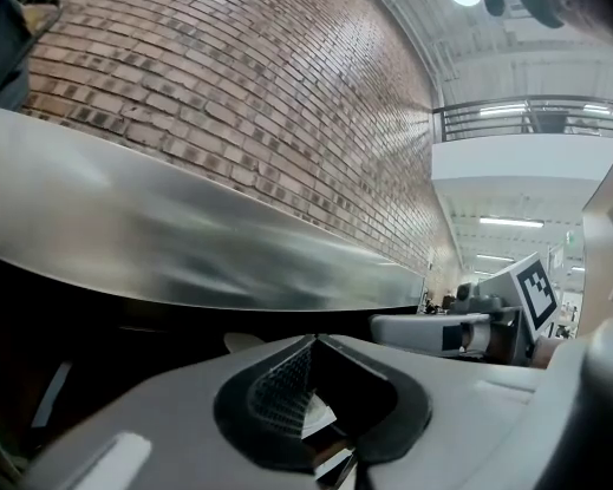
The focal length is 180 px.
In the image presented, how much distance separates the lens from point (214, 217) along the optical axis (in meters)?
0.104

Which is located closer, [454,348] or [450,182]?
[454,348]

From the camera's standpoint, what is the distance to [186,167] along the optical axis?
48.4cm

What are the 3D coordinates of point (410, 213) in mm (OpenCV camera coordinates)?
(1029, -323, 1606)

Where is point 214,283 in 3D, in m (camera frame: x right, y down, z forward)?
(-0.060, 0.025, 0.107)

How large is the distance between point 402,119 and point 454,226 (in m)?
3.388

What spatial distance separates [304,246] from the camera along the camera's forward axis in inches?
5.97

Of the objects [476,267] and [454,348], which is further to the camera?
[476,267]

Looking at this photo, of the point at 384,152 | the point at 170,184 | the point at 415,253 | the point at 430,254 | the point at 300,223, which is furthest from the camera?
the point at 430,254

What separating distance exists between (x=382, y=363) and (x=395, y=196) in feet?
5.080

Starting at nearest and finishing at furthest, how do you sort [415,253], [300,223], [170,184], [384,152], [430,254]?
[170,184] → [300,223] → [384,152] → [415,253] → [430,254]

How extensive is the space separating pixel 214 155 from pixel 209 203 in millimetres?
575

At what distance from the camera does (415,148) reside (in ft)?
5.426

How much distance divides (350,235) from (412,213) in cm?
108.0

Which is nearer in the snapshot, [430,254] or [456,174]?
[456,174]

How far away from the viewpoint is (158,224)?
84 millimetres

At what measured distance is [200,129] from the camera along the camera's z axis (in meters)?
0.490

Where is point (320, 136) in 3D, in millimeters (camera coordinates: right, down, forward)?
(68, -547, 818)

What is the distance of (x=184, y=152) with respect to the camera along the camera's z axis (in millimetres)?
474

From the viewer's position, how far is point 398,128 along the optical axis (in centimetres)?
137.9

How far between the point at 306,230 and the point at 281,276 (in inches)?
1.75

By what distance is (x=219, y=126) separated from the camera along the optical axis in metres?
0.528

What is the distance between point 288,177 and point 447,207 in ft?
11.093
